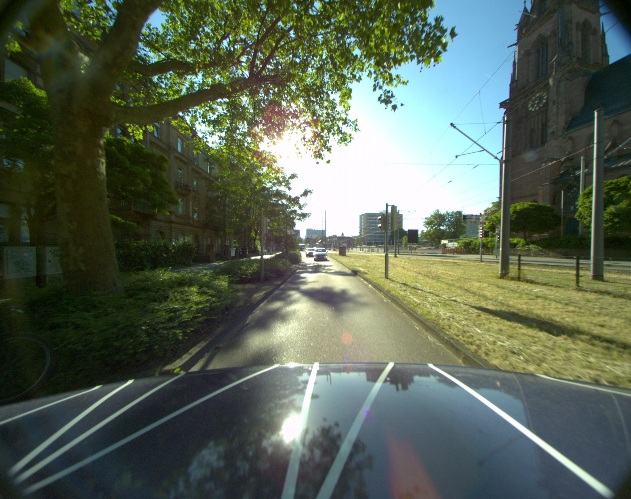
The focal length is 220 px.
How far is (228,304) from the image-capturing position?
4678mm

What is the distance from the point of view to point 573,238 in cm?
2564

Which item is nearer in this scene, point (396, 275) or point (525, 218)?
point (396, 275)

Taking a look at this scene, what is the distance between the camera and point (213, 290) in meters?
4.88

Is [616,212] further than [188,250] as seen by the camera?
Yes

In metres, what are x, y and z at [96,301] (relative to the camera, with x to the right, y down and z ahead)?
(-3.43, 0.76, 3.45)

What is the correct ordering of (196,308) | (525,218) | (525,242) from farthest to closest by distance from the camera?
(525,242) > (525,218) > (196,308)

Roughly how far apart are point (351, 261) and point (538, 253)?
2834cm

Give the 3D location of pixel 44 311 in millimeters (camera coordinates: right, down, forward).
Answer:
(-3966, 861, 3227)

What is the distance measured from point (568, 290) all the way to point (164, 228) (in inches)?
1142

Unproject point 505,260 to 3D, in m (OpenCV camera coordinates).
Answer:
(8.41, 0.37, 9.88)

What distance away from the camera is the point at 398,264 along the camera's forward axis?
709 inches

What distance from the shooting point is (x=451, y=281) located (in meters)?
9.56

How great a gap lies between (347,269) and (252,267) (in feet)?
21.7

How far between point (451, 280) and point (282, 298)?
24.8 feet

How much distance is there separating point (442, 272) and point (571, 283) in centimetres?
474

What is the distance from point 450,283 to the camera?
30.2 ft

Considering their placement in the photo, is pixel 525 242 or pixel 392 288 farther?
pixel 525 242

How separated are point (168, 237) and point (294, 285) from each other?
20.3 m

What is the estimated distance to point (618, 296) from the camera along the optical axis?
6.59 m

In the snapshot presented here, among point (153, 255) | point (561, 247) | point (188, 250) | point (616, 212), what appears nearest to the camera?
point (153, 255)

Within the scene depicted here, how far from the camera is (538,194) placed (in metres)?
38.5

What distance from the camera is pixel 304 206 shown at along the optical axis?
1329 inches
